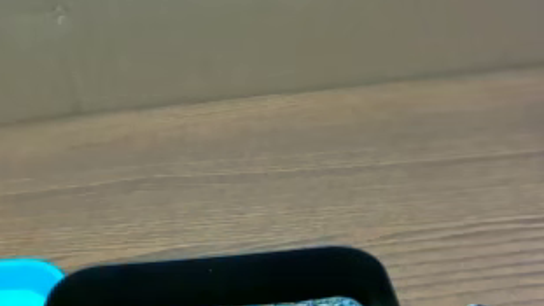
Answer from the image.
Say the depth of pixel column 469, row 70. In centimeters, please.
~65.2 centimetres.
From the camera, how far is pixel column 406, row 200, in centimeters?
~44.7 centimetres.
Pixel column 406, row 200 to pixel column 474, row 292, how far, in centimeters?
~10.1 centimetres.
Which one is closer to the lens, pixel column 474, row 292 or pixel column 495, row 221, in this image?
Pixel column 474, row 292.
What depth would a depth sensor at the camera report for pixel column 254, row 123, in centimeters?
~57.9 centimetres.
